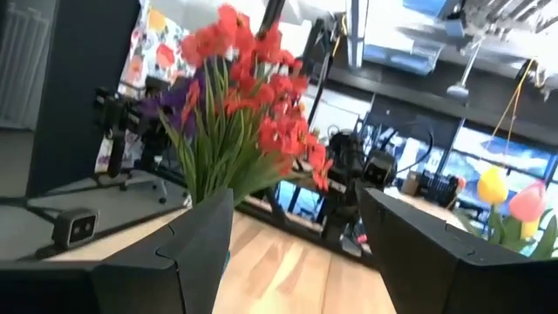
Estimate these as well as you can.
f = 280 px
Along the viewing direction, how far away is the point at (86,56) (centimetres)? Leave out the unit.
212.2
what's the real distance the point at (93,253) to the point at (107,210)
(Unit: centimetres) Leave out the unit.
212.3
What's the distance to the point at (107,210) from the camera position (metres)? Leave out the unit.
2.236
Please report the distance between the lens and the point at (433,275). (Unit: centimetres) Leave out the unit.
7.0
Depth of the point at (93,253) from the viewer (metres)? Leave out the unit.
0.425
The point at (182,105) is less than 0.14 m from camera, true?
No
